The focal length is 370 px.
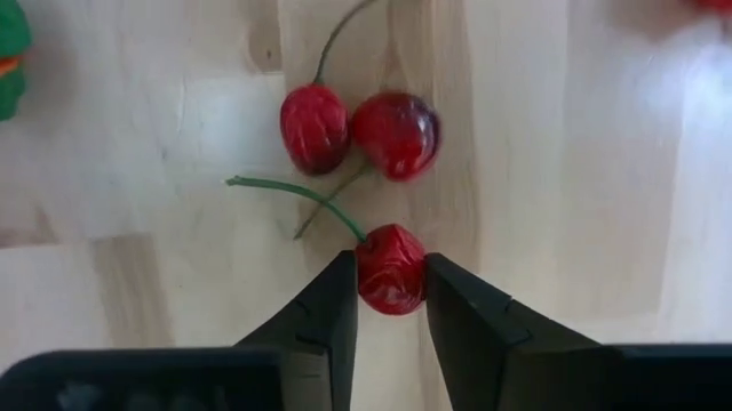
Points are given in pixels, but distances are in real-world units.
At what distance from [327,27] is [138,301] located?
10.0 cm

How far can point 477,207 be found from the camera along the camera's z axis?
0.404 ft

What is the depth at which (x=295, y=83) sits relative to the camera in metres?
0.11

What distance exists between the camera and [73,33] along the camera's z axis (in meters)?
0.10

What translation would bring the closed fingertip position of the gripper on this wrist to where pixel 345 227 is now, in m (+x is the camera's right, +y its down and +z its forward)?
(-0.016, -0.012, 0.009)

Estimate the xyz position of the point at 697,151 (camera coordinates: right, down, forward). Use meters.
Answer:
(0.118, -0.020, 0.130)

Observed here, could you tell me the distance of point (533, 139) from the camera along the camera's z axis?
0.12m

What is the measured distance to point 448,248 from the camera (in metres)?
0.12

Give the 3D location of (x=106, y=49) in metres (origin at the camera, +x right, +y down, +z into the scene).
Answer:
(-0.069, -0.042, 0.099)

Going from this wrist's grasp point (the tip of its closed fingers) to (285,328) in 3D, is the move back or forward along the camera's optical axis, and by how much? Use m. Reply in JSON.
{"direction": "back", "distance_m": 0.046}

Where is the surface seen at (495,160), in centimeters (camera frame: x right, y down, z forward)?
(4.3, -1.5, 12.1)

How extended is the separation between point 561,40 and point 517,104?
2.3cm

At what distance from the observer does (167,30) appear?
10.0 cm

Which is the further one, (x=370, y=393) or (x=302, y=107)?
(x=370, y=393)

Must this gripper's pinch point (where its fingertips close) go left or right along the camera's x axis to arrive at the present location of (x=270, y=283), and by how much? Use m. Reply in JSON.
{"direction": "left", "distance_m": 0.041}

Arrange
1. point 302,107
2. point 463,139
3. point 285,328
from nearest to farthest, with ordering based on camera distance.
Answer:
point 285,328
point 302,107
point 463,139

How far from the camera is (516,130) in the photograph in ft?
0.39

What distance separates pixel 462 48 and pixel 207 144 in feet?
0.26

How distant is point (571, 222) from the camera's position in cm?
12.9

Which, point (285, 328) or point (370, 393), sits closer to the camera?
point (285, 328)

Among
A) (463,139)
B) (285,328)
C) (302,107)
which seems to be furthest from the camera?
(463,139)

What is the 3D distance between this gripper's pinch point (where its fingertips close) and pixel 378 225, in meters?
0.02

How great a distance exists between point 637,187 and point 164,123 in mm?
156

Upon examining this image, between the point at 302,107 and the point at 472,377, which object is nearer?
the point at 472,377

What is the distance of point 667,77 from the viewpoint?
122 millimetres

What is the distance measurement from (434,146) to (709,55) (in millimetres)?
105

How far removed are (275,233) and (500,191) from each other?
0.07 meters
